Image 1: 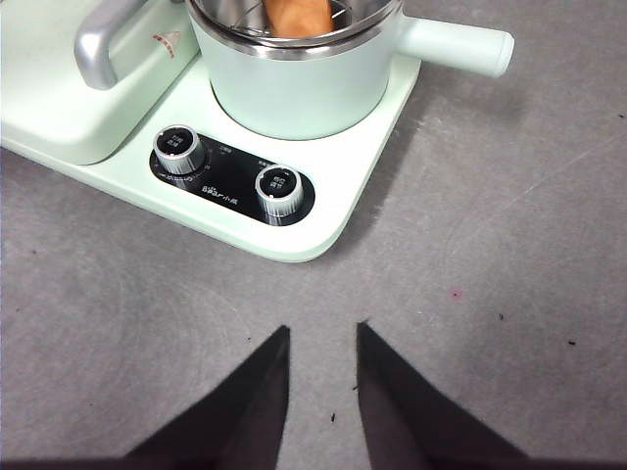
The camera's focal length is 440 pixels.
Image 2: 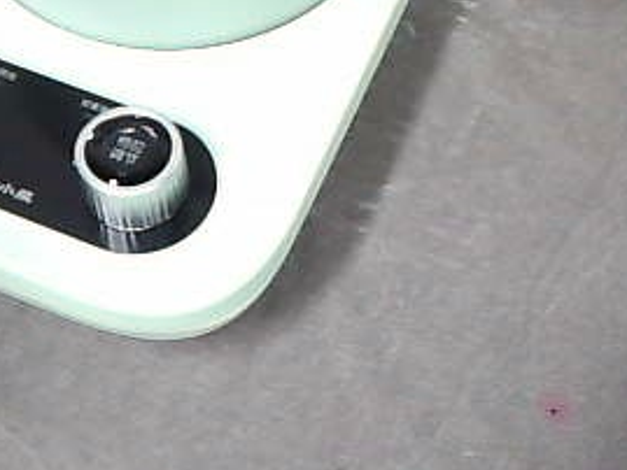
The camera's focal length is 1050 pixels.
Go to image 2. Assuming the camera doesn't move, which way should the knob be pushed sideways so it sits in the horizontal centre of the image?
right

